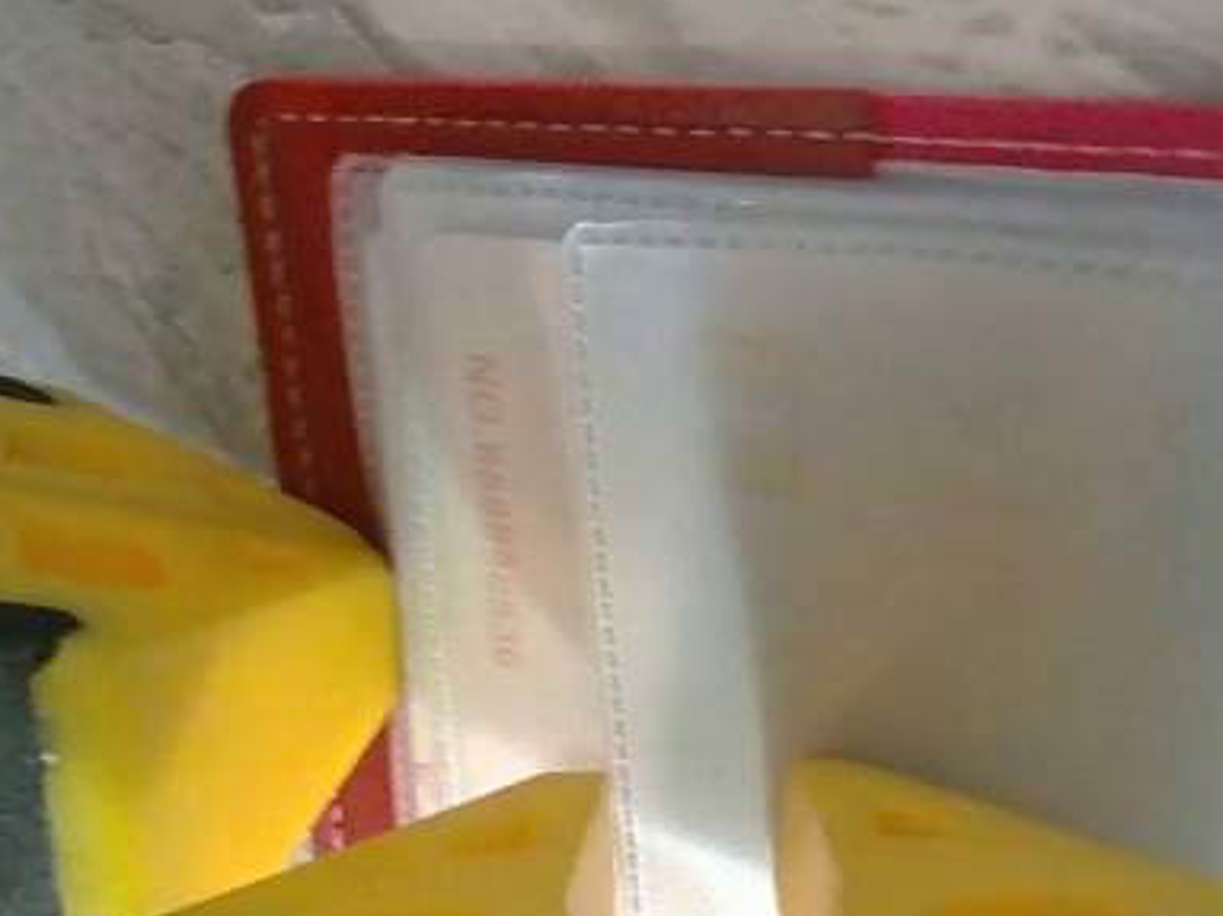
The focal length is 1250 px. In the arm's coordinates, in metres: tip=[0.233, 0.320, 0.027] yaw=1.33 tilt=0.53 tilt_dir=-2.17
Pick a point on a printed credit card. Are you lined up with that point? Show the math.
Printed credit card: pixel (493, 512)
Where the gripper would land: (734, 793)
Offset right in the picture ≈ -0.022 m
Offset up in the picture ≈ 0.019 m
Picture right, in the arm's axes = (cos(yaw), sin(yaw)) = (cos(1.33), sin(1.33)) = (0.238, 0.971)
Picture up, in the arm's axes = (-sin(yaw), cos(yaw)) = (-0.971, 0.238)
Move = offset right * picture right + offset up * picture up = -0.022 * (0.238, 0.971) + 0.019 * (-0.971, 0.238) = (-0.024, -0.017) m
Goal = tip + move = (0.233, 0.320) + (-0.024, -0.017) = (0.209, 0.303) m
Distance to move = sqrt((-0.024)^2 + (-0.017)^2) = 0.029 m
Lined up (within 0.02 m)? 0.029 >= 0.02, so no
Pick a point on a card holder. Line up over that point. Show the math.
Card holder: pixel (563, 122)
Where the gripper would land: (734, 793)
Offset right in the picture ≈ -0.016 m
Offset up in the picture ≈ 0.051 m
Picture right, in the arm's axes = (cos(yaw), sin(yaw)) = (cos(1.33), sin(1.33)) = (0.238, 0.971)
Picture up, in the arm's axes = (-sin(yaw), cos(yaw)) = (-0.971, 0.238)
Move = offset right * picture right + offset up * picture up = -0.016 * (0.238, 0.971) + 0.051 * (-0.971, 0.238) = (-0.053, -0.003) m
Goal = tip + move = (0.233, 0.320) + (-0.053, -0.003) = (0.180, 0.317) m
Distance to move = sqrt((-0.053)^2 + (-0.003)^2) = 0.053 m
Lined up already (within 0.02 m)? 0.053 >= 0.02, so no
